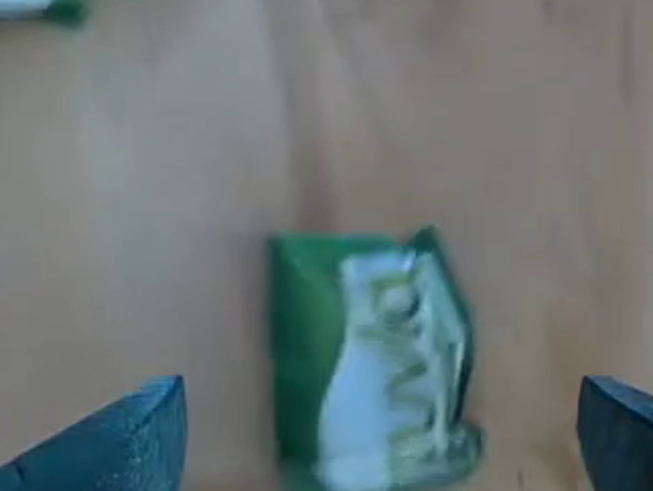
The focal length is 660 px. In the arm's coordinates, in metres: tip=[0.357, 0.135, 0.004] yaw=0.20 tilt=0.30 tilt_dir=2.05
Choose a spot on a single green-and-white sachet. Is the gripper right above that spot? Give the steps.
Single green-and-white sachet: pixel (372, 370)
Going straight down, the gripper lands at: (391, 393)
Error right in the image ≈ -0.003 m
Error up in the image ≈ 0.004 m
Image right, in the arm's axes = (cos(yaw), sin(yaw)) = (cos(0.20), sin(0.20)) = (0.980, 0.199)
Image up, in the arm's axes = (-sin(yaw), cos(yaw)) = (-0.199, 0.980)
Move = error right * image right + error up * image up = -0.003 * (0.980, 0.199) + 0.004 * (-0.199, 0.980) = (-0.004, 0.003) m
New position = tip + move = (0.357, 0.135) + (-0.004, 0.003) = (0.353, 0.138) m
Length of the move = sqrt((-0.004)^2 + 0.003^2) = 0.005 m
Lined up (within 0.02 m)? 0.005 < 0.02, so yes
